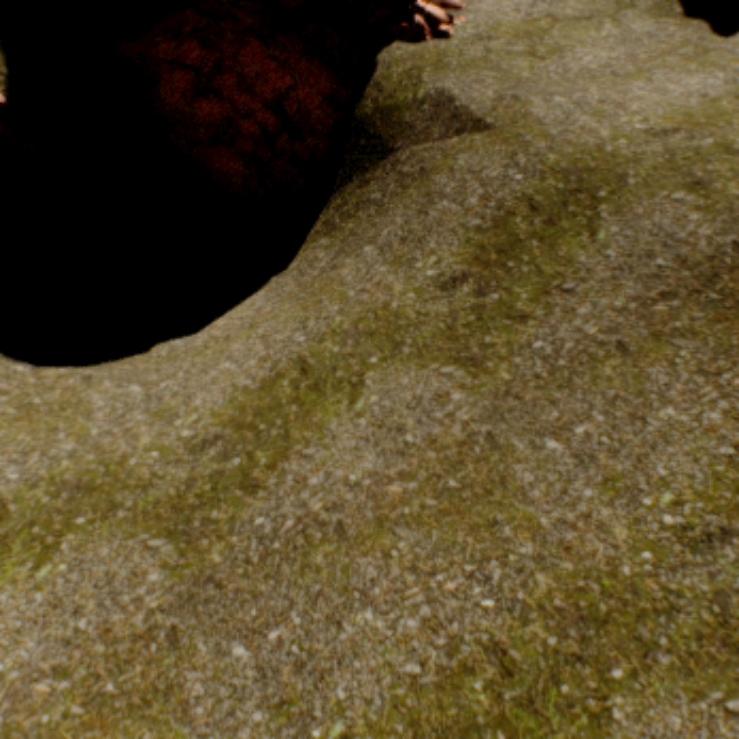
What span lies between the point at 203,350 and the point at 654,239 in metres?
5.05

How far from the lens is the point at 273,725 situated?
5166 millimetres

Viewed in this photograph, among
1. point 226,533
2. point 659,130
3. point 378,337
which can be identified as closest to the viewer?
point 226,533

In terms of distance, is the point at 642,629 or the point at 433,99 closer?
the point at 642,629

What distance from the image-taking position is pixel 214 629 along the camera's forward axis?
5598mm

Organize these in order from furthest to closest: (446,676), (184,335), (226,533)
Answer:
(184,335)
(226,533)
(446,676)

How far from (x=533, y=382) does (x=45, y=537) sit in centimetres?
453

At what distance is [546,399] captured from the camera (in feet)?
20.4

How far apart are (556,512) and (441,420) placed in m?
1.24

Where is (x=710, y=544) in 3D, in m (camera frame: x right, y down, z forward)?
(2.56, 1.27, 5.33)

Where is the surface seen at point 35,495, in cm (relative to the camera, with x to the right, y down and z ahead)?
(-307, 111, 644)

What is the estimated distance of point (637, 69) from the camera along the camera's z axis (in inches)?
337

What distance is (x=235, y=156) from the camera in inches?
373

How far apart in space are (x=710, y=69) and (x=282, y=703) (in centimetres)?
854

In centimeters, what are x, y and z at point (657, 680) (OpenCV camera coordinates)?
(195, 207, 493)

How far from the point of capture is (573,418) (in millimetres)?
6065

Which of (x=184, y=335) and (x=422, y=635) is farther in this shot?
(x=184, y=335)

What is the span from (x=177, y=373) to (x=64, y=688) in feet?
10.5

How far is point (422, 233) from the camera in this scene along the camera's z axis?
298 inches

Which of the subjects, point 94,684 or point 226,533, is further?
point 226,533

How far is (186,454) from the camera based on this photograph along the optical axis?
6728mm

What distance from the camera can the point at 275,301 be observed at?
819 centimetres

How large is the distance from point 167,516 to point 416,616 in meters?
2.39
